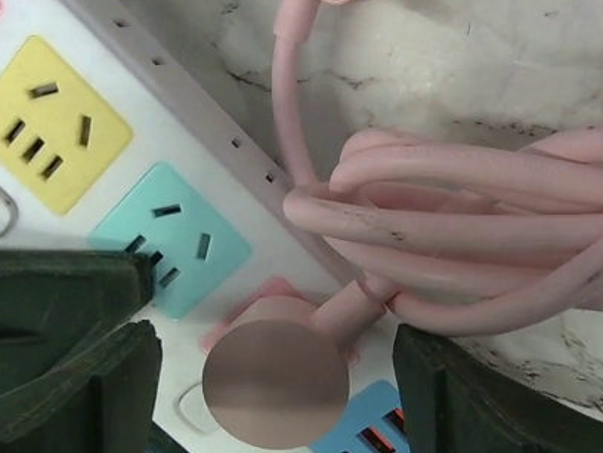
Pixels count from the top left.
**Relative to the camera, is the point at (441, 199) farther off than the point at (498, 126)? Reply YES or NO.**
NO.

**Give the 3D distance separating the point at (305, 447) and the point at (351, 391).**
The distance is about 25 millimetres.

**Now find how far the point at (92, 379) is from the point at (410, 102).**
~114 millimetres

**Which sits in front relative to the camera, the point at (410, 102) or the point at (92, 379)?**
That would be the point at (92, 379).

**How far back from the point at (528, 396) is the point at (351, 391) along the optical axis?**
by 69 millimetres

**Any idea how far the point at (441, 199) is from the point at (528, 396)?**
Somewhere around 56 millimetres.

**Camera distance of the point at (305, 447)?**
Close to 169 millimetres.

